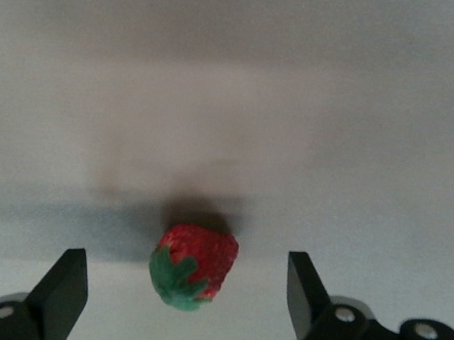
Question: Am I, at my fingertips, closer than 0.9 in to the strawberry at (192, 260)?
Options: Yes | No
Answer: Yes

